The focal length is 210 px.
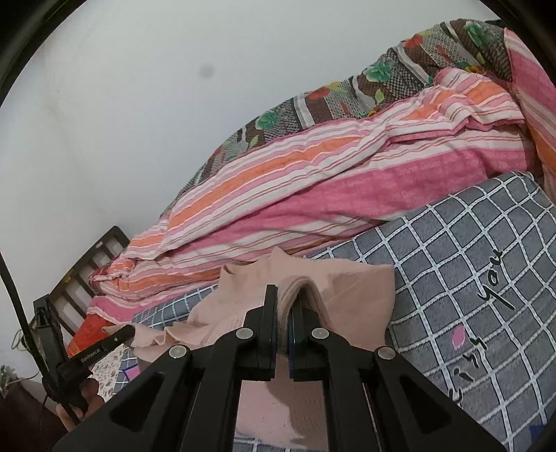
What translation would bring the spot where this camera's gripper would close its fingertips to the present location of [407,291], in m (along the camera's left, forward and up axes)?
(-0.150, 0.092, -0.029)

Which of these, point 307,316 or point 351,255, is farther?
point 351,255

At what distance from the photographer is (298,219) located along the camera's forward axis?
34.2 cm

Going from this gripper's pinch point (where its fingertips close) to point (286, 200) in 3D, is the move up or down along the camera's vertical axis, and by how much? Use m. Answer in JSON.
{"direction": "up", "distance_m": 0.094}

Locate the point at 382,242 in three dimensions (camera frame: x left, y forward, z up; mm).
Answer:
(-140, 280, -8)

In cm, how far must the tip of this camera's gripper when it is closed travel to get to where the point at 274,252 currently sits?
24.7

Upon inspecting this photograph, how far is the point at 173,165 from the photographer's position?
0.743 m

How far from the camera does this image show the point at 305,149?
0.345 metres

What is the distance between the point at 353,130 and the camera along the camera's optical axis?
0.330 m

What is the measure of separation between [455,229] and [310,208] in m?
0.213

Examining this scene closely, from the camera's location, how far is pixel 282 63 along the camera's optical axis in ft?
1.414

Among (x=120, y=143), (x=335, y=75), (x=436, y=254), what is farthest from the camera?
(x=120, y=143)

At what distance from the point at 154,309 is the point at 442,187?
0.674 metres

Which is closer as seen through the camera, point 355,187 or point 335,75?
point 355,187

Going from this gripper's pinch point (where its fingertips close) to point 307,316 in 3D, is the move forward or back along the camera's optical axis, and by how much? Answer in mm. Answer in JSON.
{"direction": "back", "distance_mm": 38}

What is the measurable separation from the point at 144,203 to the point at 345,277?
1001 millimetres

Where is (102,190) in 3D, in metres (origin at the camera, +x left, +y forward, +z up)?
(1.038, 0.889, 0.270)

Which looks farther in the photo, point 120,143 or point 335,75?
point 120,143

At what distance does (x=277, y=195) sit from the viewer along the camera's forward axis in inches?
13.30

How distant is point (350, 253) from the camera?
306mm

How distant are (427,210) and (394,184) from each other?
0.200ft

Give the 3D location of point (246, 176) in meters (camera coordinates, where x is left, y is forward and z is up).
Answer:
(0.065, 0.377, 0.110)

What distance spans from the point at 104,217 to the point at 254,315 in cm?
144.3

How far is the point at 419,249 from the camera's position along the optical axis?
23.7 cm

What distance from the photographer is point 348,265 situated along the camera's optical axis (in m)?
0.294

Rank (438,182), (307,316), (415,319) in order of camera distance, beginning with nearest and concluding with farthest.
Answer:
(307,316)
(415,319)
(438,182)

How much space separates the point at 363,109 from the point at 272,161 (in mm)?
217
